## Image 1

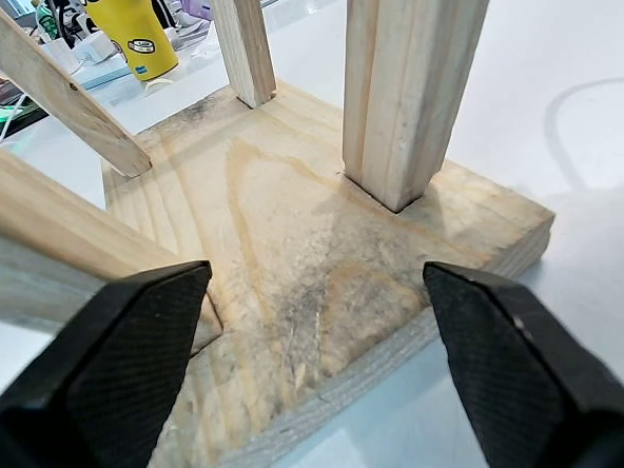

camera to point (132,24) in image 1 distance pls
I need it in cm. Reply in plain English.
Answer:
Depth: 44.7 centimeters.
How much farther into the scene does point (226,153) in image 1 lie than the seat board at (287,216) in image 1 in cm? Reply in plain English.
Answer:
5.4 centimeters, approximately.
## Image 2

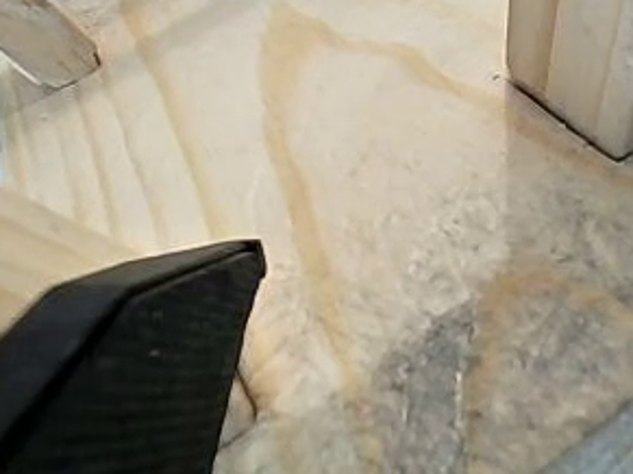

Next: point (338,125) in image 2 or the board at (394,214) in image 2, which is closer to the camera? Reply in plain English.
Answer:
Pretty sure it's the board at (394,214) in image 2.
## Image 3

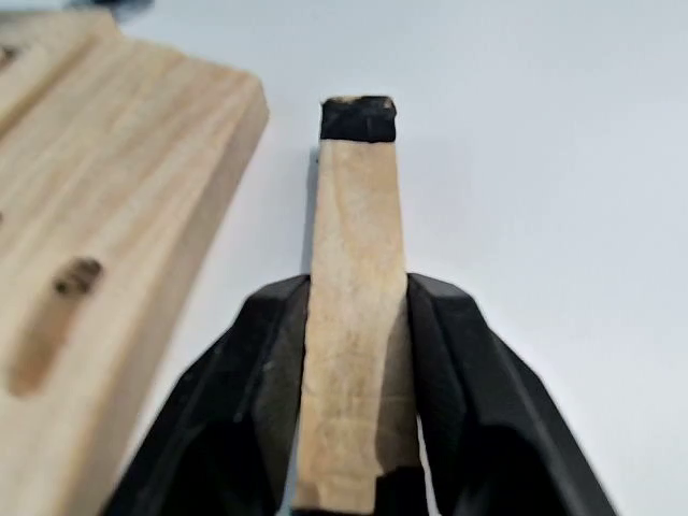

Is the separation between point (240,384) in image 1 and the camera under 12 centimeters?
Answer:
yes
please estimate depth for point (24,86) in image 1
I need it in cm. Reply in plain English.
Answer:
17.7 centimeters, roughly.
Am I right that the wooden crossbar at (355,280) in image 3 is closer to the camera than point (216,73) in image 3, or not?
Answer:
yes
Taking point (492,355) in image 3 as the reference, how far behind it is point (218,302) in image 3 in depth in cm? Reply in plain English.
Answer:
My estimate is 4.8 centimeters.
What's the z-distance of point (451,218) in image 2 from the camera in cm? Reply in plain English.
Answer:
Depth: 12.5 centimeters.
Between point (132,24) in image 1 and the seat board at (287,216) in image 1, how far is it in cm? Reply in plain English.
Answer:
Estimated: 47.4 centimeters.
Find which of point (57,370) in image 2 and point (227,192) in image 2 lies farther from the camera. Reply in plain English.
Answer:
Point (227,192) in image 2 is deeper.
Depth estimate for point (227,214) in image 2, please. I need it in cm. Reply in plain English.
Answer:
Somewhere near 14.9 centimeters.
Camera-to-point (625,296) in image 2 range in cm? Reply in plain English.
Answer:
9.5 centimeters.
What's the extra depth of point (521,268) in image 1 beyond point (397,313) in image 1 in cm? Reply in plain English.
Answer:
2.3 centimeters.
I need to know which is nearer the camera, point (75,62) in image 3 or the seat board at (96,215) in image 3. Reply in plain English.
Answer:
It looks like the seat board at (96,215) in image 3 is nearer.
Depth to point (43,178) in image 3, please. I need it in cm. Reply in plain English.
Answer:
10.1 centimeters, roughly.
